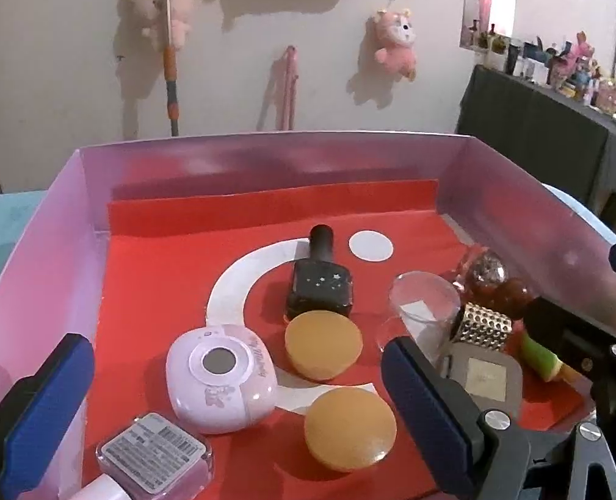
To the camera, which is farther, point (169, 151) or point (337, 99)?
point (337, 99)

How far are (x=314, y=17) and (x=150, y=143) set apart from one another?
1067 millimetres

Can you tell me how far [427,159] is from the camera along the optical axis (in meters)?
0.295

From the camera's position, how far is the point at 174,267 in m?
0.222

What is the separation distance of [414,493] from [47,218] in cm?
21.1

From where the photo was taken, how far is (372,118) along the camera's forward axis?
4.334ft

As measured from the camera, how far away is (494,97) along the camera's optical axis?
1216 mm

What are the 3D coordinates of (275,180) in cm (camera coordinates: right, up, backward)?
(-2.2, 4.9, -26.2)

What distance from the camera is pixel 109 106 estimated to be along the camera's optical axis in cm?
101.5

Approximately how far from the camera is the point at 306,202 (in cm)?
26.9

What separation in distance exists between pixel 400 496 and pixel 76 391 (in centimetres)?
12.8

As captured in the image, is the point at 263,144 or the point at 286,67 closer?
the point at 263,144

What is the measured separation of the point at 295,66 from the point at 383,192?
95.0 centimetres

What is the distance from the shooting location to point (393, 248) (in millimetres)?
264

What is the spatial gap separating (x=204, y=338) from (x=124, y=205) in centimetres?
12.2

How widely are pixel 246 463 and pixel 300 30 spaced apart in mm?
1208

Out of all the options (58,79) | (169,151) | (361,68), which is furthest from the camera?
(361,68)

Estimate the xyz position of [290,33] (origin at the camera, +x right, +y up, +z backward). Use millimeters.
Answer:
(-28, 682, -1052)

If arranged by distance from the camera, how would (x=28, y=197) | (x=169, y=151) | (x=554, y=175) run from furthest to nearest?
(x=554, y=175) → (x=28, y=197) → (x=169, y=151)

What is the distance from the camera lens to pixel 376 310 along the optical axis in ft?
0.714

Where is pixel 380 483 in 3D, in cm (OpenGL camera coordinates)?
(3.4, -9.5, -13.2)

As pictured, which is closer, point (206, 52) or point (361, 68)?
point (206, 52)

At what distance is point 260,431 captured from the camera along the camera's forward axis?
147mm
